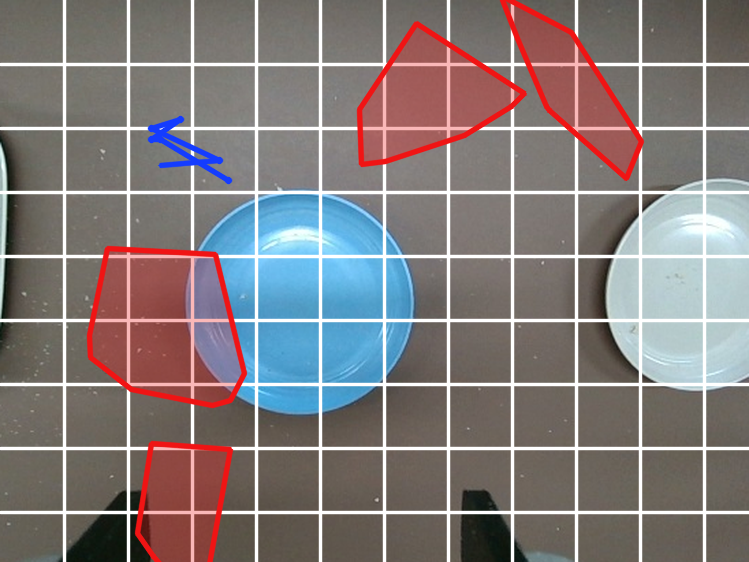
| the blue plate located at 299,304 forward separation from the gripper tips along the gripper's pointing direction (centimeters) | 32 |
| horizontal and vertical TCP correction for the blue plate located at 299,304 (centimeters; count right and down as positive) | -3, -3 |
